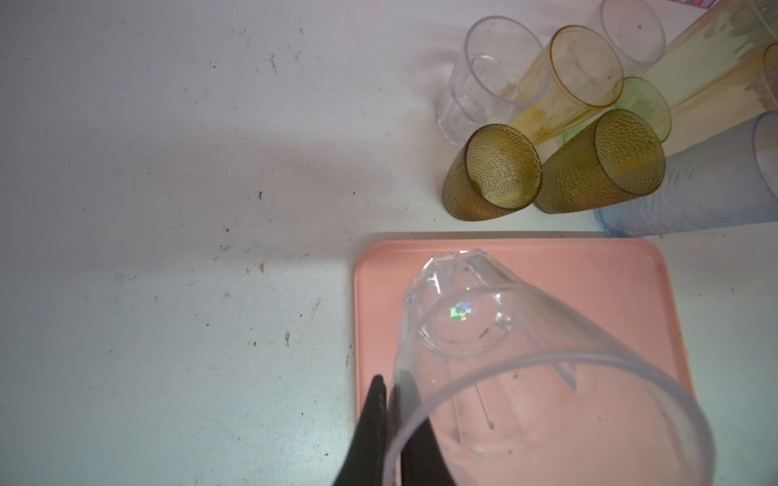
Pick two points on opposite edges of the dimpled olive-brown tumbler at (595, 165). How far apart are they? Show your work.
Actual size: about 7.0 cm
Edges: (585, 128), (606, 205)
Size in the image = sqrt((606 - 585)^2 + (205 - 128)^2) = 80 px
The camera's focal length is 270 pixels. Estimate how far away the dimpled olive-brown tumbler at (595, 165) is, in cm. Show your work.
Depth = focal length * actual size / size in the image = 270 * 7.0 / 80 = 23.6 cm
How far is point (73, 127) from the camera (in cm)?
23.4
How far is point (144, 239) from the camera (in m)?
0.23
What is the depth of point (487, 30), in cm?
25.1
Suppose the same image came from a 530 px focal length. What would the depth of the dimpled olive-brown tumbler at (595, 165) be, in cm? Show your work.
Depth = focal length * actual size / size in the image = 530 * 7.0 / 80 = 46.4 cm
